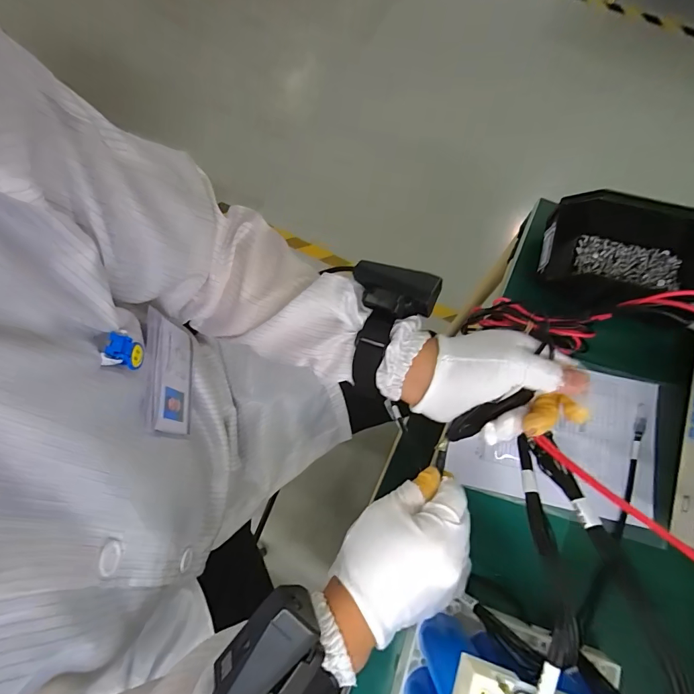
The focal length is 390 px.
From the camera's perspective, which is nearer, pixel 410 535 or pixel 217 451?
pixel 410 535

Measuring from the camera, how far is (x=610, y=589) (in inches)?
14.97

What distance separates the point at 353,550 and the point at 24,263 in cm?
26.3

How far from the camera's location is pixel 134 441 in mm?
264

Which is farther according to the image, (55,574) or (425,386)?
(425,386)

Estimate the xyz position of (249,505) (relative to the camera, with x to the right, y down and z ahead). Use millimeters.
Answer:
(-109, 176, 431)

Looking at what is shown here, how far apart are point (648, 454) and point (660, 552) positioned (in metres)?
0.095

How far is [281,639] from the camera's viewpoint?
22.0cm

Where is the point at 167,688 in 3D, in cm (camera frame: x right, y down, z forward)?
(-11.4, 21.8, 24.7)

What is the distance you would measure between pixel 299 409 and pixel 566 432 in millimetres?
297

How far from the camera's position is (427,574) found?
26.0 cm

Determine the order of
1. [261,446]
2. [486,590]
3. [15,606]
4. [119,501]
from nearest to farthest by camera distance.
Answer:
[15,606] < [119,501] < [486,590] < [261,446]

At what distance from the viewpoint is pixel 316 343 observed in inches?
12.37

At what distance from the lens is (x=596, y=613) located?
37.4 centimetres

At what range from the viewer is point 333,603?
26.4 centimetres

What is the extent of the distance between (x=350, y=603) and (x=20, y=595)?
18.5 centimetres

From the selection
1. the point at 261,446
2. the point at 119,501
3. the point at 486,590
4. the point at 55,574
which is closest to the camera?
the point at 55,574

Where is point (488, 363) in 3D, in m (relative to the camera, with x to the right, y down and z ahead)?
(0.099, 0.012, 0.271)

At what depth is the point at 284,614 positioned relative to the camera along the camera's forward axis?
220 mm

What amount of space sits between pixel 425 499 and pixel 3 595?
0.808 ft

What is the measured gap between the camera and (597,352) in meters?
0.439

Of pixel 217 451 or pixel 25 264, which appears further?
pixel 217 451

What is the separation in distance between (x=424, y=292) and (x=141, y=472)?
0.242 m
